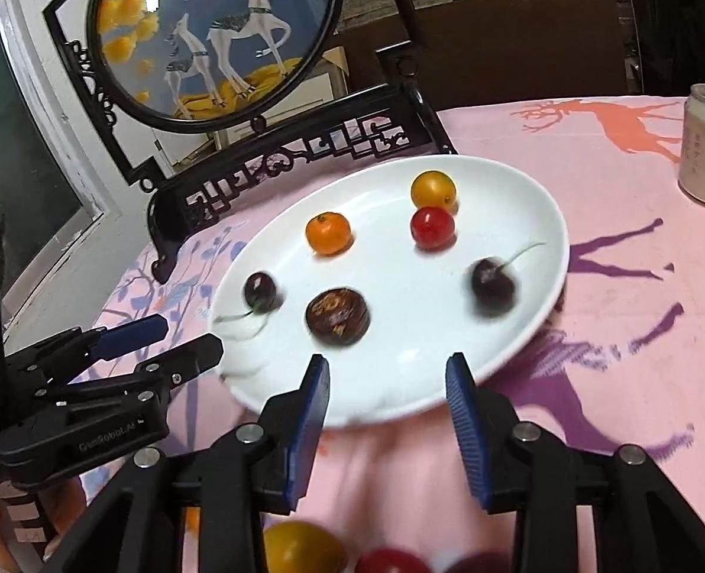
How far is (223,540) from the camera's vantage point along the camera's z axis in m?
0.050

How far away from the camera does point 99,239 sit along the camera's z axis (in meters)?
1.078

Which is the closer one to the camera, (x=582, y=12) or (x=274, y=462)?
(x=274, y=462)

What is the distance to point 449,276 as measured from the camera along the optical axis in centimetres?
23.7

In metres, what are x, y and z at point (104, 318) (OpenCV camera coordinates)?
(-0.342, 0.047, 0.414)

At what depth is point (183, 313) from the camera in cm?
34.4

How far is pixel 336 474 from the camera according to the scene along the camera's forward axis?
0.173 metres

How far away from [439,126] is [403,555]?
356 mm

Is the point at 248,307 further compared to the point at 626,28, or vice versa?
the point at 626,28

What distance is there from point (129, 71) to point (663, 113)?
0.642 m

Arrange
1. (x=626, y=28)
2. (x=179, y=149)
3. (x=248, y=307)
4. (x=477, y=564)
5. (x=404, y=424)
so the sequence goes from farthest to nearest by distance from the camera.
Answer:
1. (x=179, y=149)
2. (x=626, y=28)
3. (x=248, y=307)
4. (x=404, y=424)
5. (x=477, y=564)

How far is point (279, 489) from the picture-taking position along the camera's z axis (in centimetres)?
6.7

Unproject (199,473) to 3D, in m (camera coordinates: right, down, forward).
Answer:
(-0.037, 0.043, 0.072)

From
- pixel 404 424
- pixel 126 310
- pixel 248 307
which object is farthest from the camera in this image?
pixel 126 310

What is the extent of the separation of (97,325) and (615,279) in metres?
0.558

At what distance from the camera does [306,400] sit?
0.322 feet

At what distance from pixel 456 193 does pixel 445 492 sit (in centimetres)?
21.5

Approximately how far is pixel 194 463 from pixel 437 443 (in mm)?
127

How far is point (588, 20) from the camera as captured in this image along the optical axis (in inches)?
23.45

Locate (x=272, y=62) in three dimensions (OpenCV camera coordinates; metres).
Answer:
(-0.091, -0.237, 0.331)

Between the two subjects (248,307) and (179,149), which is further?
(179,149)

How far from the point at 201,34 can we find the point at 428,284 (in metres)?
0.352

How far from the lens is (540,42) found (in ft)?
2.320
